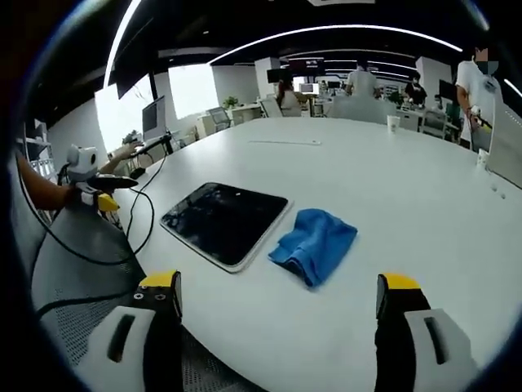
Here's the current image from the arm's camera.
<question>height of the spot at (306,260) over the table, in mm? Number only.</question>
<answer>20</answer>
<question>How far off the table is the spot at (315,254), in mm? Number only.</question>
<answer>20</answer>
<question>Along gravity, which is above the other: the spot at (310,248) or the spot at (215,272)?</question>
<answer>spot at (310,248)</answer>
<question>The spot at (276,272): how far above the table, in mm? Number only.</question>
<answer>0</answer>
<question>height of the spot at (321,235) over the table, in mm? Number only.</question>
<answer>22</answer>
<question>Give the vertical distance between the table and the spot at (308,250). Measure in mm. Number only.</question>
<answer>23</answer>
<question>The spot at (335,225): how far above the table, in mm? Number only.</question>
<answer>20</answer>
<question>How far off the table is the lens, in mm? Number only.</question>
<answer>180</answer>
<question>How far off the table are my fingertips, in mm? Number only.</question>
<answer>62</answer>
